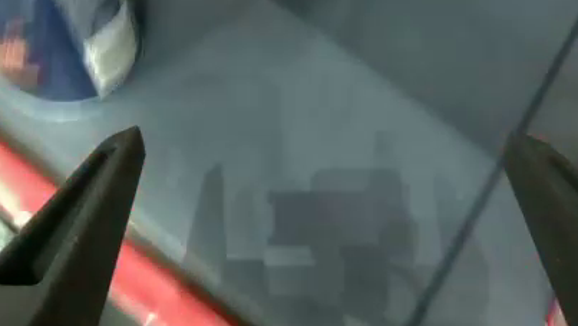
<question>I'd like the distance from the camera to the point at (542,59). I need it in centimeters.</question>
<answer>Around 30 centimeters.</answer>
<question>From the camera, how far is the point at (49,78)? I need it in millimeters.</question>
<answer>Around 224 millimeters.</answer>
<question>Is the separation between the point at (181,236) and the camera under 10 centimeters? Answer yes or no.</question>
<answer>No.</answer>
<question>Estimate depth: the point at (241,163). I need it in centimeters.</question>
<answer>Around 25 centimeters.</answer>
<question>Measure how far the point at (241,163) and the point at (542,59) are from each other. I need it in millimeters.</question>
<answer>Around 206 millimeters.</answer>
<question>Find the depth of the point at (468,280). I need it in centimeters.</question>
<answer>Around 24 centimeters.</answer>
